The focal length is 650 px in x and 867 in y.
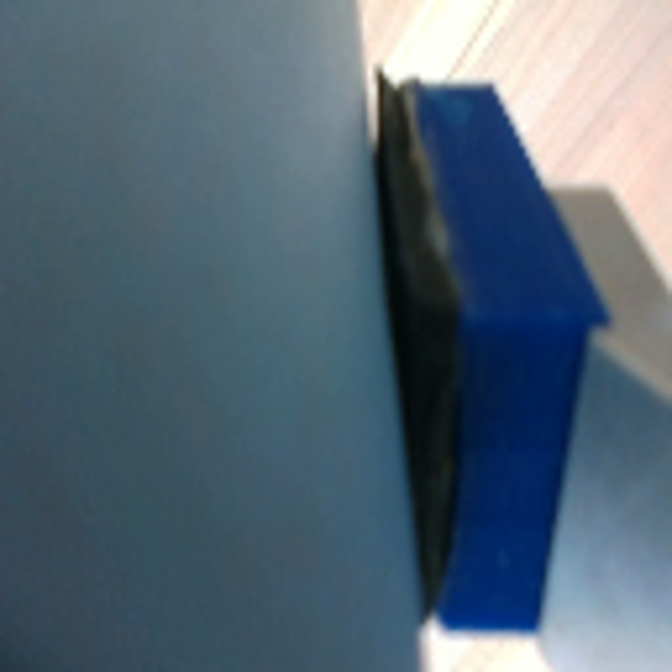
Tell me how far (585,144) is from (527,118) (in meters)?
0.04

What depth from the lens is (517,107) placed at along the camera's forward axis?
38.5cm

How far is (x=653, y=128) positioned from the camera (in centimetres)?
38.2

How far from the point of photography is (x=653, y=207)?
0.40 metres

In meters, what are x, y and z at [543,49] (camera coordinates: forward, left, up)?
(0.375, -0.118, 0.122)

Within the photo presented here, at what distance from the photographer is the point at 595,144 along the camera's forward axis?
386 millimetres

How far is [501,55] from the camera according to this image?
0.38 m

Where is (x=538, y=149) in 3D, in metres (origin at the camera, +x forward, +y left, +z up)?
(0.390, -0.120, 0.083)

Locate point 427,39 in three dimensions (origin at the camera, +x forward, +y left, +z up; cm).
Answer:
(38.7, -5.4, 13.1)

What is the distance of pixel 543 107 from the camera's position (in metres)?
0.38

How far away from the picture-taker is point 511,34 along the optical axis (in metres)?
0.38

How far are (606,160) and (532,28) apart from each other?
0.07 m

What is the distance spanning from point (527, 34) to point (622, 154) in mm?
78

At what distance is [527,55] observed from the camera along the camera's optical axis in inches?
14.84

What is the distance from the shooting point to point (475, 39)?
0.38 m
